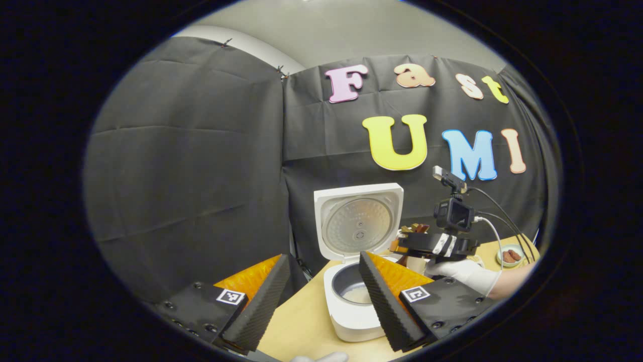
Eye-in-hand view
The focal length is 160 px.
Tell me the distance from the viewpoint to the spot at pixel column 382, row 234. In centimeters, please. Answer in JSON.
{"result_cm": 46.5}
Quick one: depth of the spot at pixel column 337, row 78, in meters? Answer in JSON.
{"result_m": 0.879}
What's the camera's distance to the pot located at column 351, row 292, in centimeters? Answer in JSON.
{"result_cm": 39.1}
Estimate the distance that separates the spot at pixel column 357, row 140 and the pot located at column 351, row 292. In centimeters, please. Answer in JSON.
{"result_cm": 80.5}
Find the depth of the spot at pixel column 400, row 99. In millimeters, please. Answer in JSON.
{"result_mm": 735}
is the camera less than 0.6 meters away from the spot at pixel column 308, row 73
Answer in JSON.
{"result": false}
